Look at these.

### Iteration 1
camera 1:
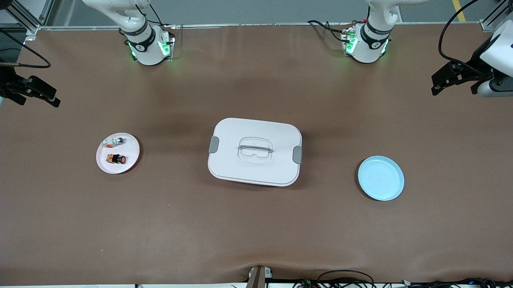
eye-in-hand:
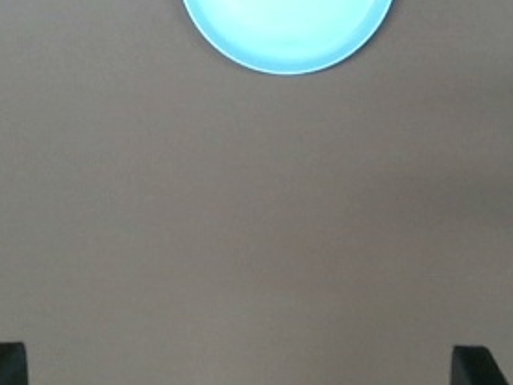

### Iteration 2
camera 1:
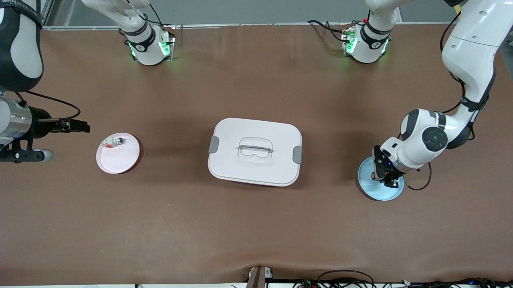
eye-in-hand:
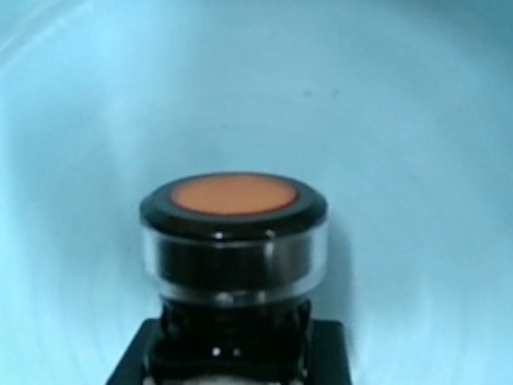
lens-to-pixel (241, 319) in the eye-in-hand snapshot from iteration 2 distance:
13.1 cm
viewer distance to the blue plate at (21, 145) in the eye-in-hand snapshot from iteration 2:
16.2 cm
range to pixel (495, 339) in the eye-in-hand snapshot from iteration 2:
16.1 cm
